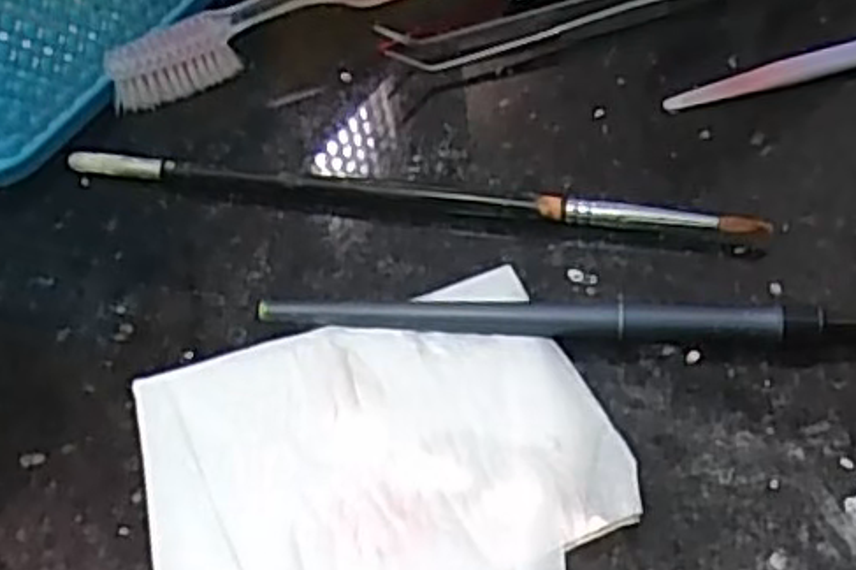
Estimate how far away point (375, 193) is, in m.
0.27
